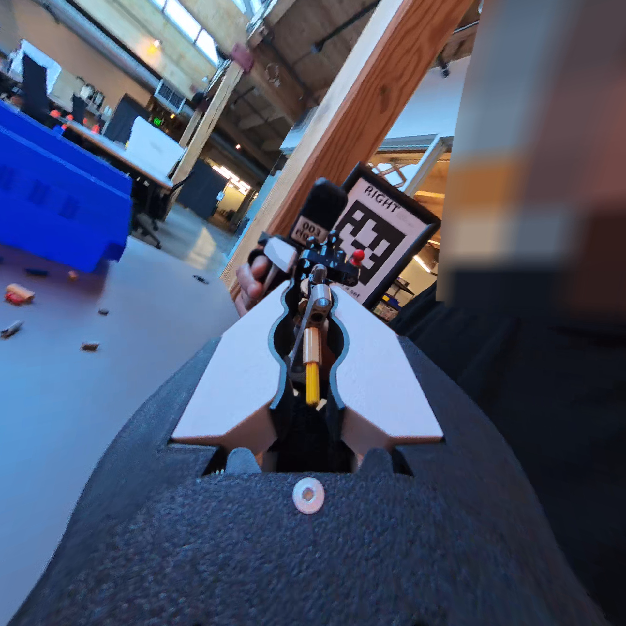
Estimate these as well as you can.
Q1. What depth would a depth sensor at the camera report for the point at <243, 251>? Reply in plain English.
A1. Approximately 86.4 cm.

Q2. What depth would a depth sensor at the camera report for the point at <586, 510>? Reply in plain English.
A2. Approximately 18.3 cm.

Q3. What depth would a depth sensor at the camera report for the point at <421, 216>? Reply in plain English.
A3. Approximately 60.3 cm.

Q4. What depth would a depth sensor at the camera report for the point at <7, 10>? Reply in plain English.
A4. Approximately 425.6 cm.

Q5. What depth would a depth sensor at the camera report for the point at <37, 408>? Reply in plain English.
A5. Approximately 15.2 cm.

